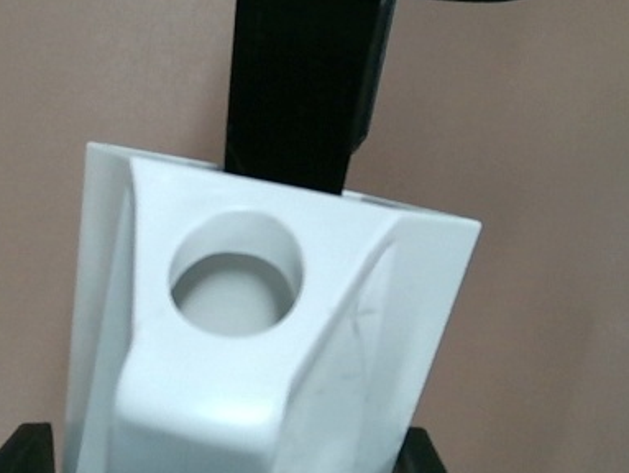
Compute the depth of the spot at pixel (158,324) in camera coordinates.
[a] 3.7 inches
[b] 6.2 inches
[a]
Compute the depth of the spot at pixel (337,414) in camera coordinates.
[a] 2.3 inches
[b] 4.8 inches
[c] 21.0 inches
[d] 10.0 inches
[b]
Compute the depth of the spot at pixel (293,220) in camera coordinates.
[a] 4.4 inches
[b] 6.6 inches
[a]
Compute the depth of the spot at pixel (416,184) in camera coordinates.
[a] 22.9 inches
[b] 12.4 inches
[a]
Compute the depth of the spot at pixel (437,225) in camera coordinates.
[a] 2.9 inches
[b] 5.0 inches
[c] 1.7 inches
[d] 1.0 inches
[b]
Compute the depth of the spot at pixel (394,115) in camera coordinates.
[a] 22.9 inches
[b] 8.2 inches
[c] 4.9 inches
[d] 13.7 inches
[a]
